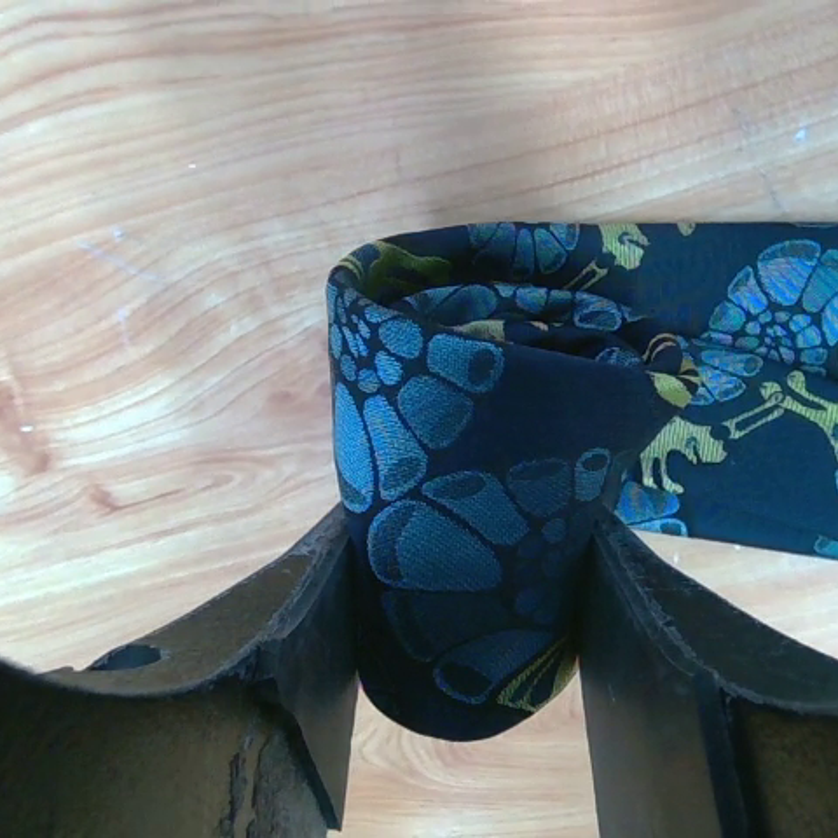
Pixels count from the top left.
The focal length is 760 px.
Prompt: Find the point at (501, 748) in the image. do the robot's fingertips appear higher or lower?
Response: Higher.

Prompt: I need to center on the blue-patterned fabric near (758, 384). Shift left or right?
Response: right

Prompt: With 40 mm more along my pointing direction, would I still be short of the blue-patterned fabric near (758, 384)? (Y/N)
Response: N.

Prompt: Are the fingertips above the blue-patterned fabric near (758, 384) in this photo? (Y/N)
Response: N.

